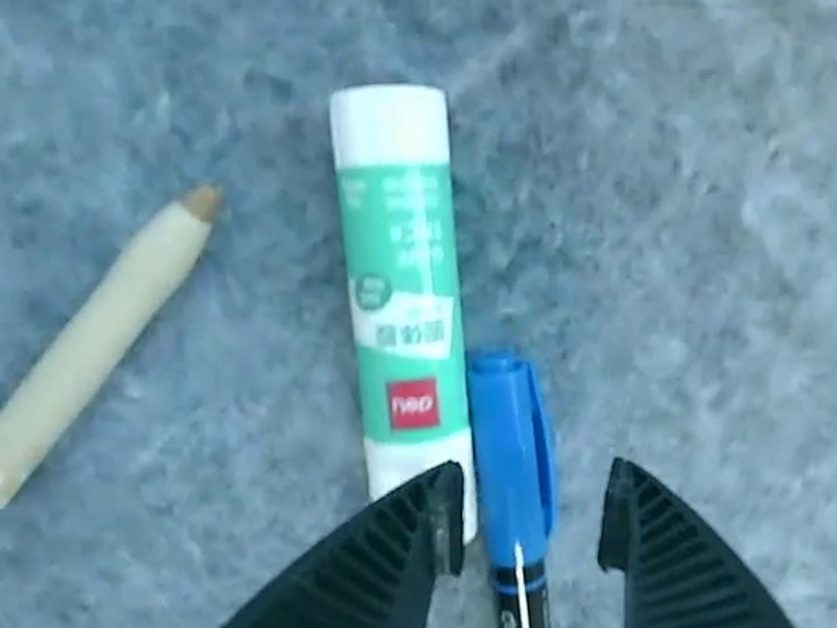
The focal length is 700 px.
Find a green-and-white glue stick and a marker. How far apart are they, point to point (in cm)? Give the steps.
Green-and-white glue stick: at (386, 127), depth ≈ 11.3 cm
Marker: at (511, 436), depth ≈ 12.9 cm
Gap in the image plane ≈ 5.5 cm
Depth gap = 12.9 − 11.3 = 1.6 cm
Total distance = √(gap in the image plane² + depth gap²) = √(5.5² + 1.6²) = 5.7 cm
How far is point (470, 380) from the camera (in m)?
0.13
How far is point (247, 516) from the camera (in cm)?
14.5
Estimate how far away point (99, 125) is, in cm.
12.9
